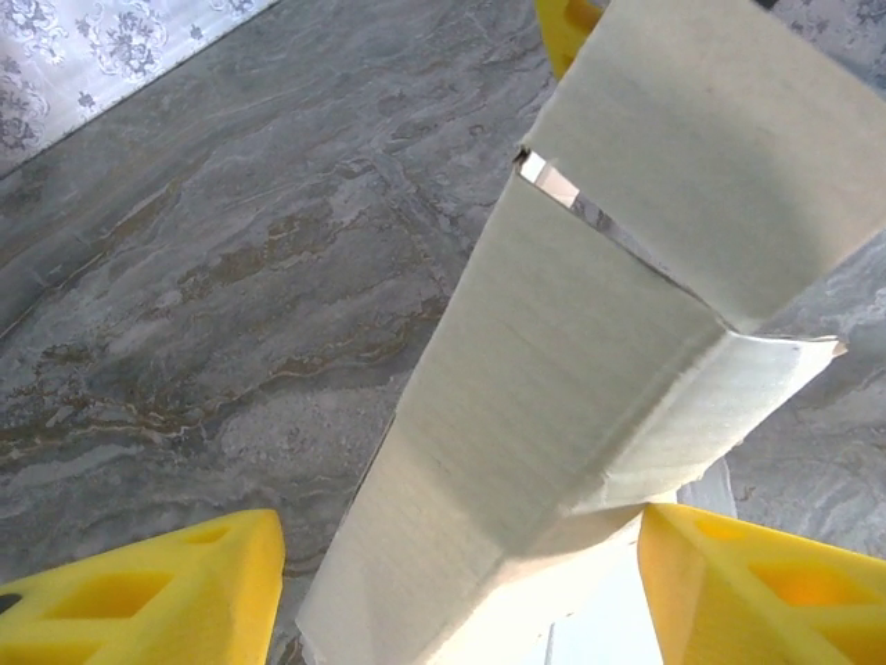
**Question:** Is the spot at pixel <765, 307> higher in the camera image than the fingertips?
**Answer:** Yes

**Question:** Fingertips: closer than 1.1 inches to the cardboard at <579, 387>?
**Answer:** No

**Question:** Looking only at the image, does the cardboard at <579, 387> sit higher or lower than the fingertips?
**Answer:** Higher

